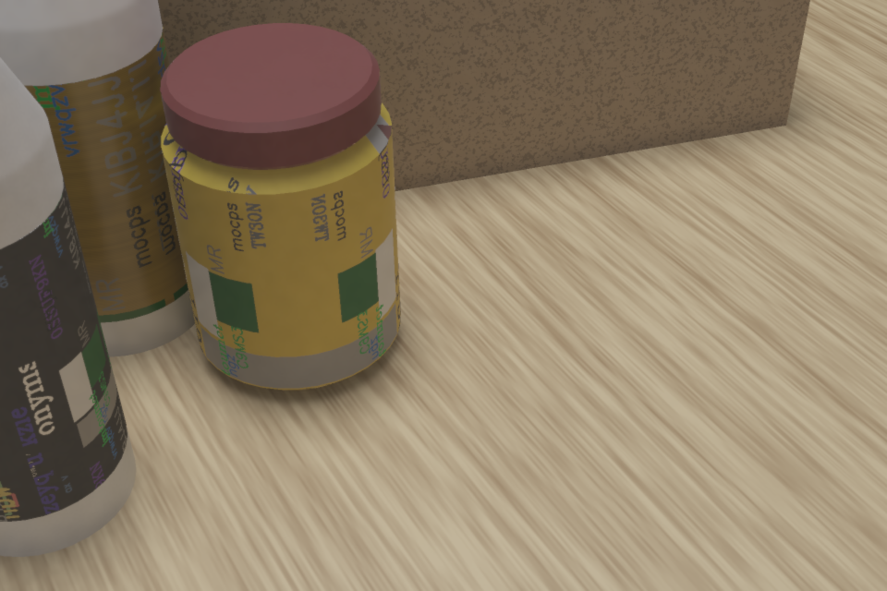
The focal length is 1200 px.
Given the jar seen at <284, 202> and the spot at pixel <660, 4>, return the one farther from the camera. The spot at pixel <660, 4>
How far into the scene is the spot at pixel <735, 45>, counting from the camera? 47.3 cm
what depth is the spot at pixel <26, 112> at 27.6 cm
what is distance of the spot at pixel <105, 313> to the camera 38.6 cm
Which is the more distant of the spot at pixel <93, 194> and the spot at pixel <45, 294>? The spot at pixel <93, 194>
How much distance separates the camera from the spot at pixel <364, 255>? 35.7 cm
how far between the jar seen at <284, 202> and the spot at pixel <105, 313> 9.0 cm
